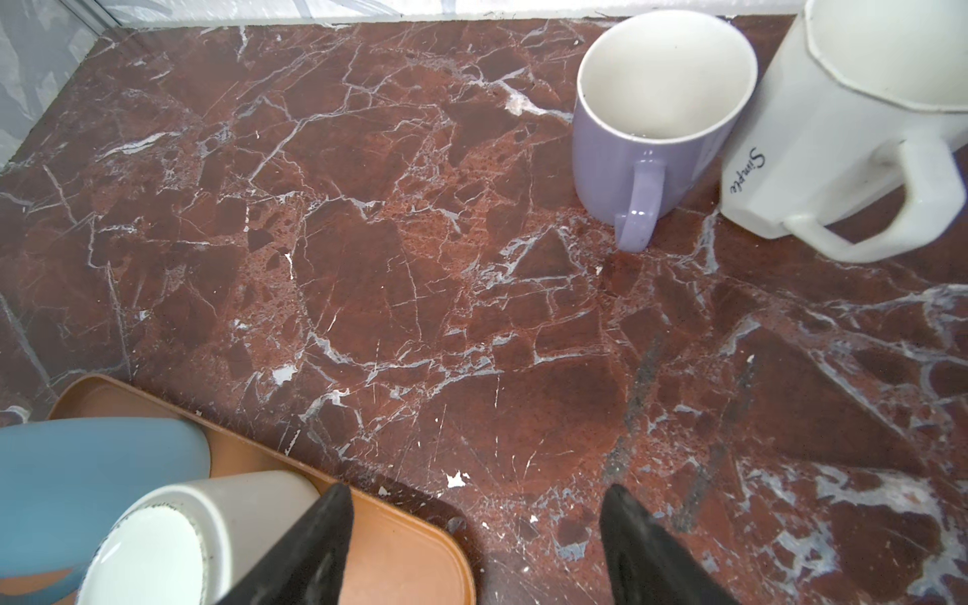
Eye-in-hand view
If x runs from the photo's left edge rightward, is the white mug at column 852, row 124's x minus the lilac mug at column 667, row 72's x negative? No.
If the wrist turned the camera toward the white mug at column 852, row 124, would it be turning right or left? Right.
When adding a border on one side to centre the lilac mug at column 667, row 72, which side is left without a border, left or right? Left.
